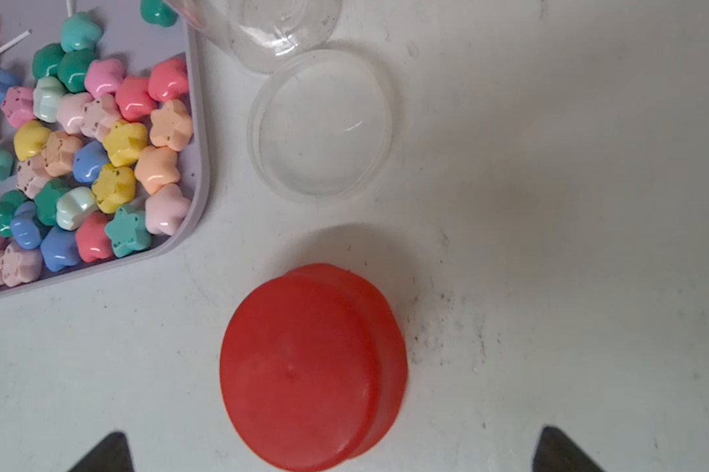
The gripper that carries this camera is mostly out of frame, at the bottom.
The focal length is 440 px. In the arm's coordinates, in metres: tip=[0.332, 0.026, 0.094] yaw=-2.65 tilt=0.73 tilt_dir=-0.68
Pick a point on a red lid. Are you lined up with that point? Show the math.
Red lid: at (309, 369)
Spot straight below the gripper: (381, 403)
Gap right in the image: about -0.026 m
Gap up in the image: about 0.009 m
Image right, in the arm's axes = (cos(yaw), sin(yaw)) = (cos(-2.65), sin(-2.65)) = (-0.882, -0.472)
Image up, in the arm's axes = (-sin(yaw), cos(yaw)) = (0.472, -0.882)
Move = gap right * image right + gap up * image up = -0.026 * (-0.882, -0.472) + 0.009 * (0.472, -0.882) = (0.027, 0.004) m
New position = tip + move = (0.332, 0.026) + (0.027, 0.004) = (0.359, 0.030) m
Distance to move = sqrt(0.027^2 + 0.004^2) = 0.027 m
Lined up (within 0.02 m)? 0.027 >= 0.02, so no
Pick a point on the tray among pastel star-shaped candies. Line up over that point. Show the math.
Tray among pastel star-shaped candies: at (91, 151)
Spot straight below the gripper: (381, 403)
Gap right in the image: about -0.156 m
Gap up in the image: about 0.104 m
Image right, in the arm's axes = (cos(yaw), sin(yaw)) = (cos(-2.65), sin(-2.65)) = (-0.882, -0.472)
Image up, in the arm's axes = (-sin(yaw), cos(yaw)) = (0.472, -0.882)
Move = gap right * image right + gap up * image up = -0.156 * (-0.882, -0.472) + 0.104 * (0.472, -0.882) = (0.187, -0.018) m
New position = tip + move = (0.332, 0.026) + (0.187, -0.018) = (0.519, 0.008) m
Distance to move = sqrt(0.187^2 + (-0.018)^2) = 0.188 m
Lined up before moving (within 0.02 m)? 0.188 >= 0.02, so no
